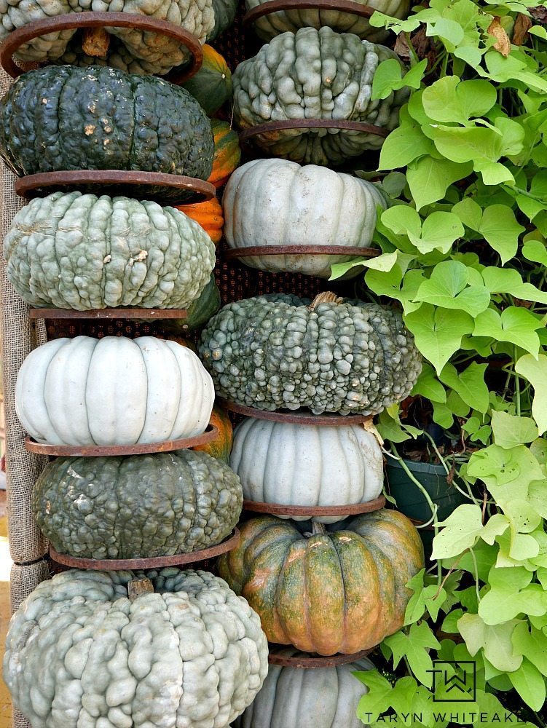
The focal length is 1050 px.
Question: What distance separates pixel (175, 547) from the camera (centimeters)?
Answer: 141.4 centimeters.

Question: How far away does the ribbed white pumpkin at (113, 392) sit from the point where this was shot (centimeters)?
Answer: 136.9 centimeters.

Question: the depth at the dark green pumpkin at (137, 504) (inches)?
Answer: 54.2 inches.

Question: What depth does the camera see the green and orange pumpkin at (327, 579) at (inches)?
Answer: 59.8 inches.

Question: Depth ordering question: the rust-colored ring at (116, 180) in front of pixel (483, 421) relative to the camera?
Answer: Yes.

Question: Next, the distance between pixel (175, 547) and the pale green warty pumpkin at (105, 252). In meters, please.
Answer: 0.404 meters.

